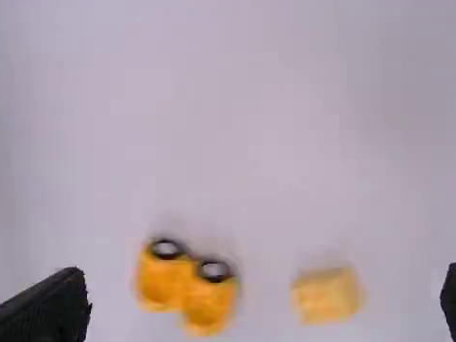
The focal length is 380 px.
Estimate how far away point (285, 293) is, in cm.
31.9
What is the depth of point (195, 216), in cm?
33.2
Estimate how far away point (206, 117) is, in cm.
30.6
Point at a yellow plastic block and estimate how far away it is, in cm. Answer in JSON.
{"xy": [327, 295], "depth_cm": 28.6}
